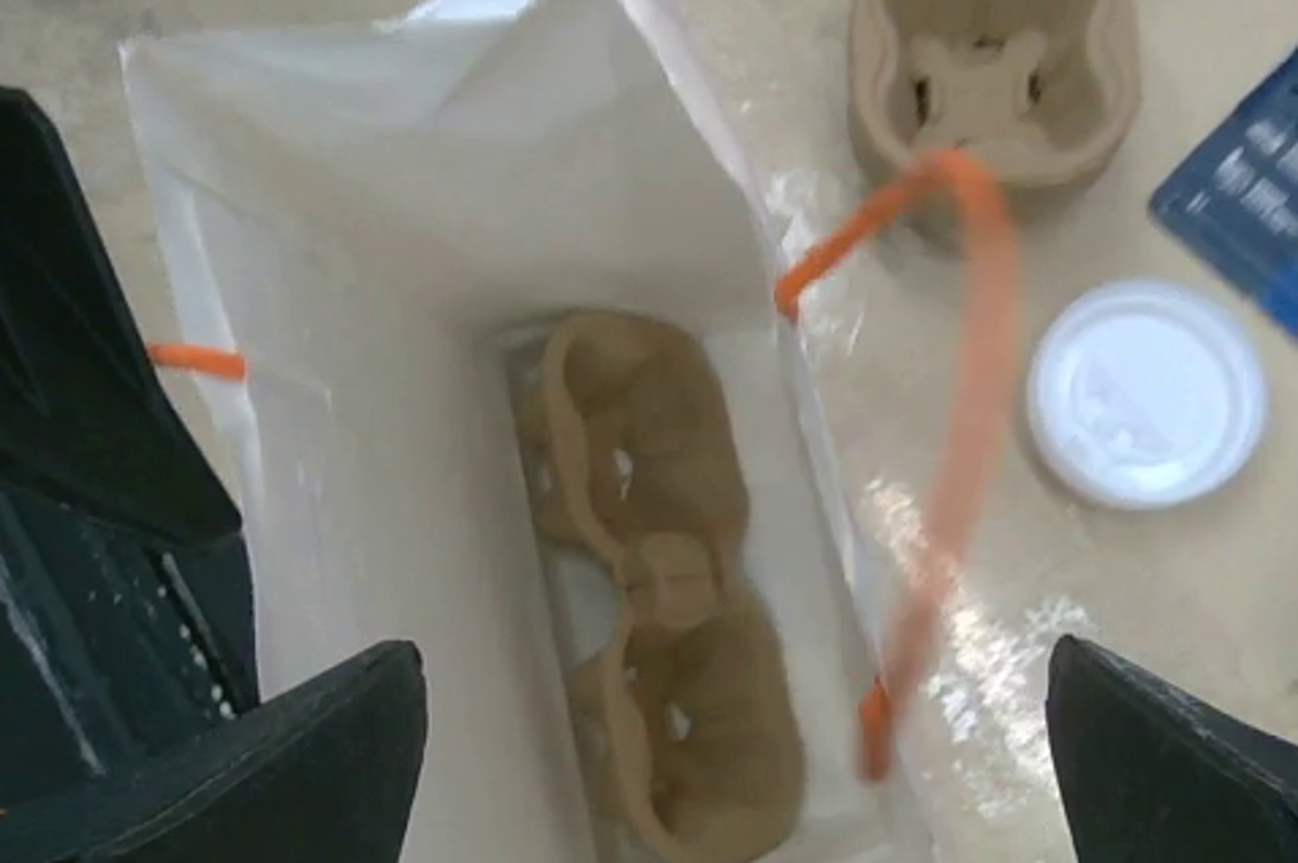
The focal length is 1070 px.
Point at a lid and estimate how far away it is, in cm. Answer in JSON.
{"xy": [1147, 381], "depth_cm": 43.4}
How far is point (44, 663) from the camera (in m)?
0.471
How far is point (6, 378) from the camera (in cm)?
16.8
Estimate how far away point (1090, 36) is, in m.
0.395
